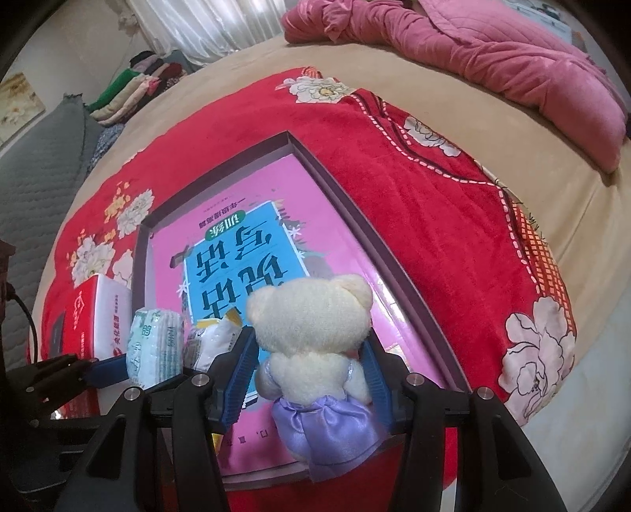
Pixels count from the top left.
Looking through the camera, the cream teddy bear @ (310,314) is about 10.1 cm away.
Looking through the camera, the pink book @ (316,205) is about 21.9 cm away.
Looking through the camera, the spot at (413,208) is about 18.2 cm away.
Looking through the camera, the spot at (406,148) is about 22.1 cm away.
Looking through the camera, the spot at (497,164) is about 19.1 cm away.
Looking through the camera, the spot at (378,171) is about 21.2 cm away.
